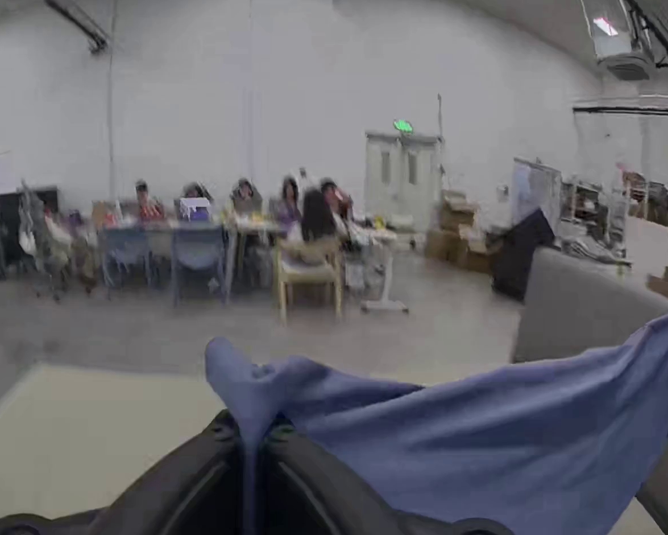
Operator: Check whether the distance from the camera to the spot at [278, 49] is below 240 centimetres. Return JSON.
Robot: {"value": false}
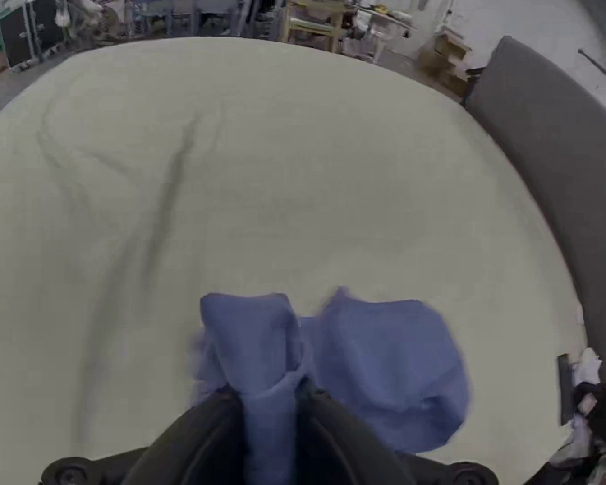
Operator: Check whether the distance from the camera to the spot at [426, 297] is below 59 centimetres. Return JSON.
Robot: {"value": true}
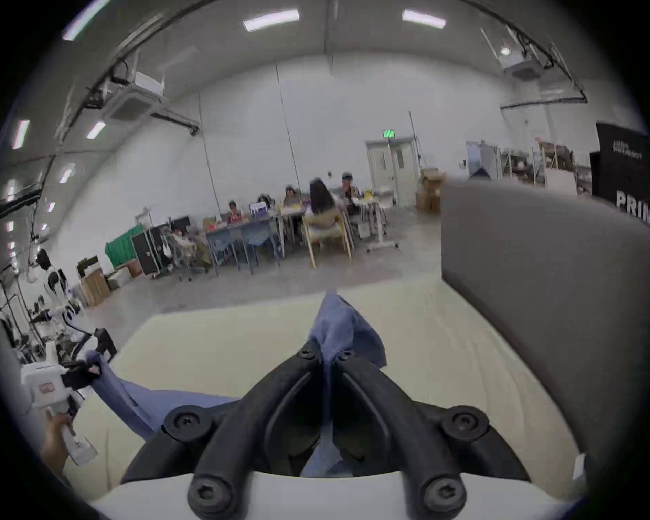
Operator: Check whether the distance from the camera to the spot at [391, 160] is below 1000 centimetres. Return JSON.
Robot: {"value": true}
